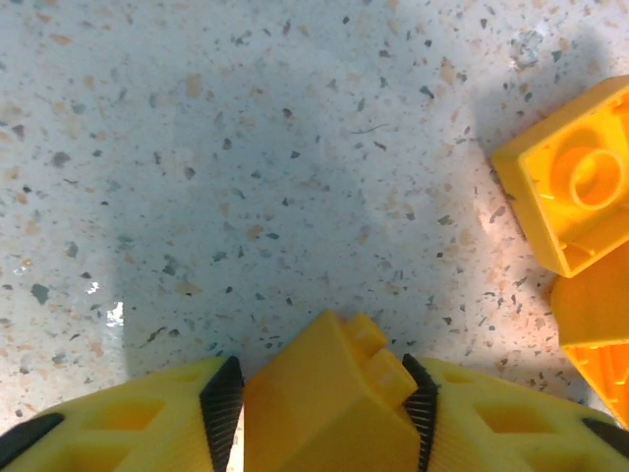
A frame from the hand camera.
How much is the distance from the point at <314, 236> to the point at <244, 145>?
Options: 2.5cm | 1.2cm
2.5cm
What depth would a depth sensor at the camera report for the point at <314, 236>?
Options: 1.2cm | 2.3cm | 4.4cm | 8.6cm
8.6cm
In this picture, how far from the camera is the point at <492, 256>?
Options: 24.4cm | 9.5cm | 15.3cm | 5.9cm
9.5cm
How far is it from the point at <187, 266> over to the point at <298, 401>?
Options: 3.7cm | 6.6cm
3.7cm
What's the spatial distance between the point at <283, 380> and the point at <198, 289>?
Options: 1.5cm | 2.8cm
2.8cm
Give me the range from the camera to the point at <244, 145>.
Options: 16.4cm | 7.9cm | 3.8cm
7.9cm
